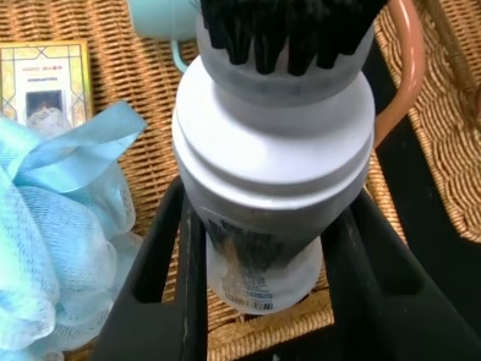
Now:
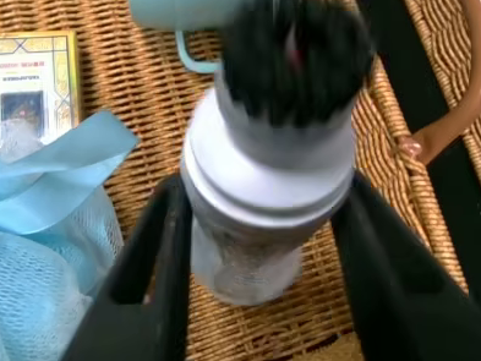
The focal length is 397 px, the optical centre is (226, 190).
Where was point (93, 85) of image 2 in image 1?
[101, 85]
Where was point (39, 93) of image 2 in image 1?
[58, 92]
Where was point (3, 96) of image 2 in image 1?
[28, 94]
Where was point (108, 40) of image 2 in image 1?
[113, 48]
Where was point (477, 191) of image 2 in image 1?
[428, 176]
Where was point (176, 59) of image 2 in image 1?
[171, 64]
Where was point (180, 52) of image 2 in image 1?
[175, 57]
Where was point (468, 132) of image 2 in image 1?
[419, 126]
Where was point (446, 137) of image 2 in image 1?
[387, 126]
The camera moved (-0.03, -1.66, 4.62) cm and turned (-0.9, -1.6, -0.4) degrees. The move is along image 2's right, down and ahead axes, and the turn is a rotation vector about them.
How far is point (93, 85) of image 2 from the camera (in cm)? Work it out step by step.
Match in image 1: (101, 85)
Lens distortion: small
Without the rotation = (101, 85) rotated by (0.9, 1.6, 0.4) degrees = (113, 78)
Parallax in x = 113 - 93 = 20 px
Pixels from centre = 113 - 226 = -113 px
Depth = (focal length · move right - pixels from centre · move ahead) / parallax = (397 · (-0.03) - (-113) · 4.62) / 20 = (-11.91 - (-522.06)) / 20 = 510.15 / 20 = 25.5 cm
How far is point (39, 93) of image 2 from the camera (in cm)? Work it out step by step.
Match in image 1: (58, 92)
Lens distortion: small
Without the rotation = (58, 92) rotated by (0.9, 1.6, 0.4) degrees = (71, 85)
Parallax in x = 71 - 39 = 32 px
Pixels from centre = 71 - 226 = -155 px
Depth = (focal length · move right - pixels from centre · move ahead) / parallax = (397 · (-0.03) - (-155) · 4.62) / 32 = (-11.91 - (-716.1)) / 32 = 704.19 / 32 = 22.0 cm
